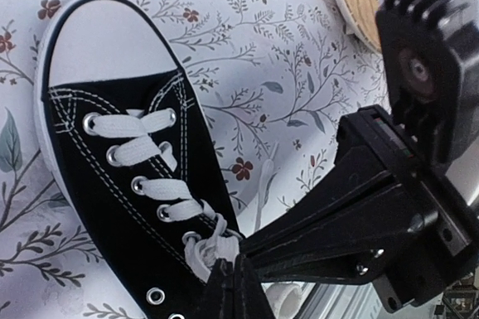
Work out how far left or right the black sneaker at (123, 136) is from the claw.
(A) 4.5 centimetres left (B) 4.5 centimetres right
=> (A)
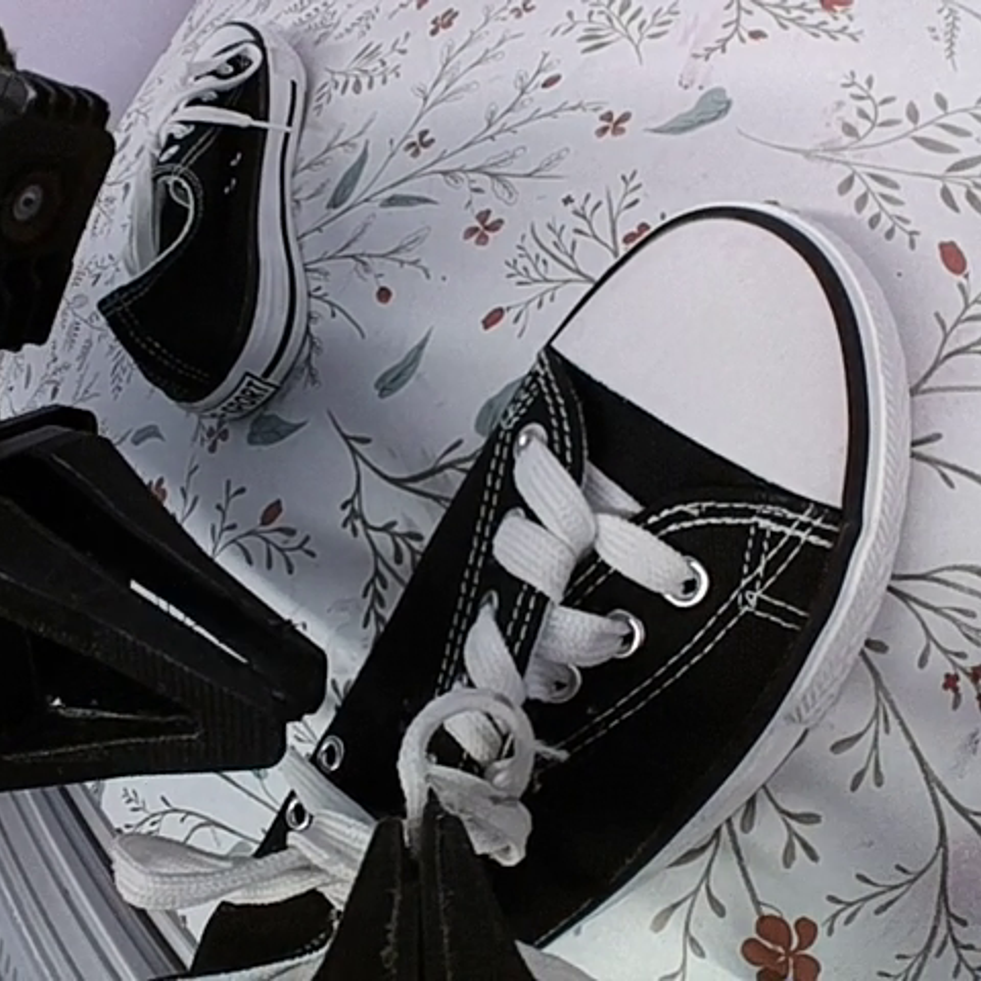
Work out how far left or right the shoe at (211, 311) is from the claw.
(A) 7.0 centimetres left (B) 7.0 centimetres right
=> (A)
